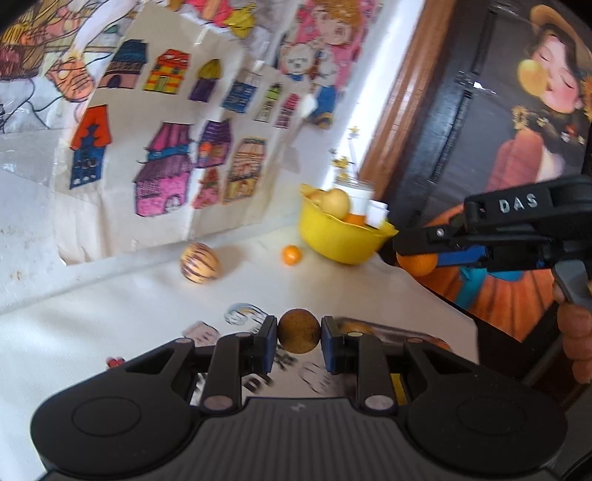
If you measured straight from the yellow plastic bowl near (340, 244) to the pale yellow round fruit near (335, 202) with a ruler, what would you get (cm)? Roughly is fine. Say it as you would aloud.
Eight centimetres.
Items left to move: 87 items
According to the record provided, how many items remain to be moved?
87 items
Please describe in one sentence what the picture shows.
A black two-fingered gripper holds a brown ball over a white table with a yellow bowl of round objects, while colorful drawings of houses hang behind it and another robotic device marked ROBOTIS is visible on the right.
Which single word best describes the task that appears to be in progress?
Grasping
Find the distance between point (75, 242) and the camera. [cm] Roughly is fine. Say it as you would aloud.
Twenty centimetres.
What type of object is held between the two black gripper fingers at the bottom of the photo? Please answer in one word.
Ball
